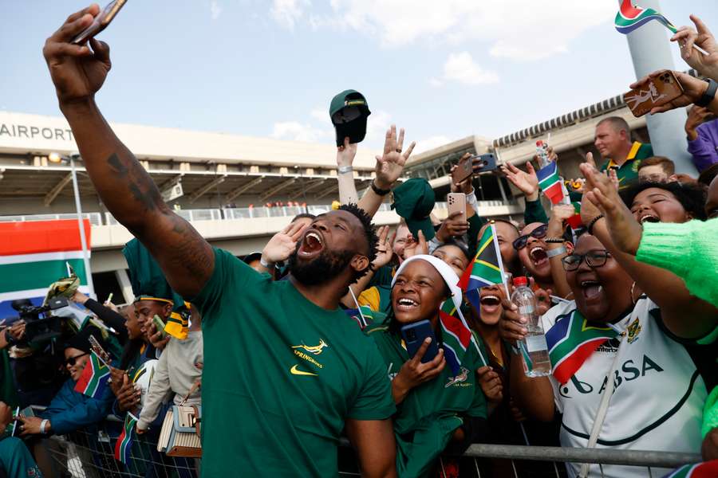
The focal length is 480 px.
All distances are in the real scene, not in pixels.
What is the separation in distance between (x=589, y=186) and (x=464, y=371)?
3.66 feet

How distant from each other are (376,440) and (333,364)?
41cm

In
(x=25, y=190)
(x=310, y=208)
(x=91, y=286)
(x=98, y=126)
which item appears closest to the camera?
(x=98, y=126)

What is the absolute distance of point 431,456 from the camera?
212cm

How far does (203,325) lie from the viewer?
2.03m

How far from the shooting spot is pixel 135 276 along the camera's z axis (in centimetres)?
378

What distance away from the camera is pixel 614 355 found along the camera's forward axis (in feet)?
7.11

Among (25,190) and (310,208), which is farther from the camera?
(310,208)

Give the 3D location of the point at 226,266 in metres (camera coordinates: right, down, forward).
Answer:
(-0.57, 0.12, 2.04)

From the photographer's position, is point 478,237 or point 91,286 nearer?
point 478,237

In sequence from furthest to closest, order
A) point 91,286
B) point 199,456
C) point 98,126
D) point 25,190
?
point 25,190 → point 91,286 → point 199,456 → point 98,126

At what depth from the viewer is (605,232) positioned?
73.0 inches

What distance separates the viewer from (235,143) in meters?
34.5

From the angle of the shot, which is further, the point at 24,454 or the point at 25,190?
the point at 25,190

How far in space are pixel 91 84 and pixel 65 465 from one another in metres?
4.51

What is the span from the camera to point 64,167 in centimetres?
2500

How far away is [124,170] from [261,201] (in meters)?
39.0

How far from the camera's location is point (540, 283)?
151 inches

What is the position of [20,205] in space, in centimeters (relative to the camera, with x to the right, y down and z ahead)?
(-1930, -189, 2725)

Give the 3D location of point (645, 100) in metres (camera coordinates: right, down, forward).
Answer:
(1.58, -0.76, 2.63)

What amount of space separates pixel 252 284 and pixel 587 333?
1591 mm

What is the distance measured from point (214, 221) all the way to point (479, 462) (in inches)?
1054

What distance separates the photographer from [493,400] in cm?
250
